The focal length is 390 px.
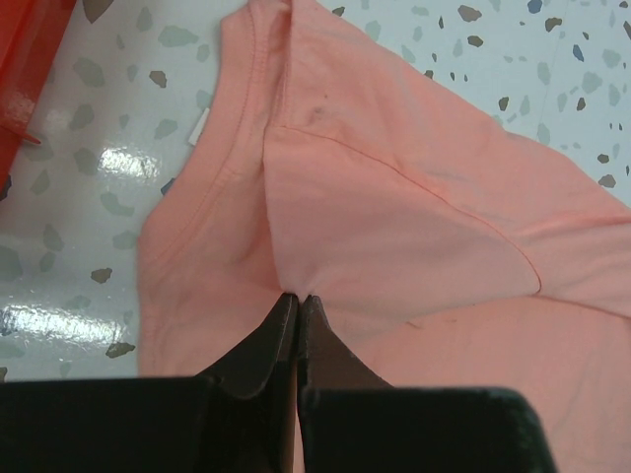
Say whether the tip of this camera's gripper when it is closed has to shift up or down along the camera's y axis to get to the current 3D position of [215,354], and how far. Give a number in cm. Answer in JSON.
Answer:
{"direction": "down", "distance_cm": 4.6}

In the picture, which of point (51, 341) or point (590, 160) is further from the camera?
point (590, 160)

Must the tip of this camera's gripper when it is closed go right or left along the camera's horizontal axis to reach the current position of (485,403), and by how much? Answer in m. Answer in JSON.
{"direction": "right", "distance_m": 0.022}

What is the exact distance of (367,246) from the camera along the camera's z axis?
0.825ft

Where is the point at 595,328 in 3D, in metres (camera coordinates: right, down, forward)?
(0.239, 0.078, 0.332)

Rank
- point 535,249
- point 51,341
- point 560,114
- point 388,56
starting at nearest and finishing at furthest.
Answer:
point 51,341 < point 388,56 < point 535,249 < point 560,114

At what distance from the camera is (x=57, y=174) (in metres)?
0.210

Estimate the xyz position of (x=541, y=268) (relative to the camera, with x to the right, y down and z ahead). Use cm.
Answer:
(16.8, 2.2, 29.1)

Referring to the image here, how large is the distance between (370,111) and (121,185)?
16.1 centimetres

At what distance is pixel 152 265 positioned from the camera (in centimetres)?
22.5

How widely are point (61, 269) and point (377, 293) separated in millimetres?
190

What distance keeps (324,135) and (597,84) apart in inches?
10.23

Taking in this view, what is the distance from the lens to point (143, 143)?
0.222m

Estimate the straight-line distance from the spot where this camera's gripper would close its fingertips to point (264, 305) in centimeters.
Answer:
10.4

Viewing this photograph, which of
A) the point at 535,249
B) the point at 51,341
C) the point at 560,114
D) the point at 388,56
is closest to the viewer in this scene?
the point at 51,341

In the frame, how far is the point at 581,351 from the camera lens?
12.93 inches

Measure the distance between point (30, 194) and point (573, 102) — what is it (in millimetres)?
398

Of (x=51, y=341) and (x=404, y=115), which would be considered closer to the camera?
(x=51, y=341)

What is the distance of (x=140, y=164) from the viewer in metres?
0.222

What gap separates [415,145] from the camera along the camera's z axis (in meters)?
0.264

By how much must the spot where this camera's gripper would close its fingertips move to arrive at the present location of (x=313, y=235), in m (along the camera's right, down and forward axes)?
(0.003, -0.027, 0.096)

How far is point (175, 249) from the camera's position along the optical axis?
227 millimetres

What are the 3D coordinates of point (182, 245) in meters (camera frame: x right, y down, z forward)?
(-0.082, 0.004, 0.228)

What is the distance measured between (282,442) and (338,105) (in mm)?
221

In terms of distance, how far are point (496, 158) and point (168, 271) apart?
24.7 centimetres

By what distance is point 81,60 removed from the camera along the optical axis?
0.694 feet

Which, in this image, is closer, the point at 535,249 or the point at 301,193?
the point at 301,193
